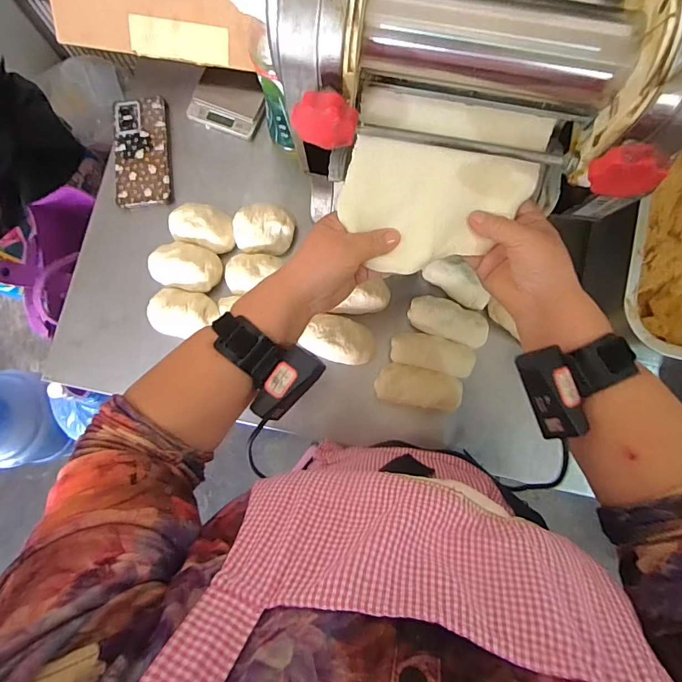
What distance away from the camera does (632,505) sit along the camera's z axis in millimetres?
309

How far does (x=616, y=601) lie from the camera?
0.811 ft

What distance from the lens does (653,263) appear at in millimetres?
499

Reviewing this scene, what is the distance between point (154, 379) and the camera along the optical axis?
0.35 meters

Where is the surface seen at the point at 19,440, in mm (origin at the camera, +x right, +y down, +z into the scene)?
(-769, 238, 1004)

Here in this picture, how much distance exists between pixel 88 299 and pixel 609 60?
2.076 ft

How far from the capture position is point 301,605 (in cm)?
22.0

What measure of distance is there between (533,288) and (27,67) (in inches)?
49.85

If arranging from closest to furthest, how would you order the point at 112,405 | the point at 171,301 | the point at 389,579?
the point at 389,579 → the point at 112,405 → the point at 171,301

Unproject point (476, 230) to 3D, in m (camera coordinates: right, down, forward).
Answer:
(0.122, -0.099, 0.380)

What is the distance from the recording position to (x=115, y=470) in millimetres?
296

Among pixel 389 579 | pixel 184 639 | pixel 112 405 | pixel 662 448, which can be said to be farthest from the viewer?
pixel 112 405

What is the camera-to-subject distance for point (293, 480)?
1.033 feet

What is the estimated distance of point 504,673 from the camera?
0.651 ft

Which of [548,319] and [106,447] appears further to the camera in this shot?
[548,319]

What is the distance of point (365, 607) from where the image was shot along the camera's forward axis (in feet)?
0.71

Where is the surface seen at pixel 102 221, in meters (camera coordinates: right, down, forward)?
(-0.345, -0.173, 0.607)

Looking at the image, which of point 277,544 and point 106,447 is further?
point 106,447

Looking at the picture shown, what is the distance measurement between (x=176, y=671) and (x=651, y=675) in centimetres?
22.5

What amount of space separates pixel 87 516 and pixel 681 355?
526mm

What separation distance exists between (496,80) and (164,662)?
417mm

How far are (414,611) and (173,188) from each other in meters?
0.60

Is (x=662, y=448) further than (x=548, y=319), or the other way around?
(x=548, y=319)
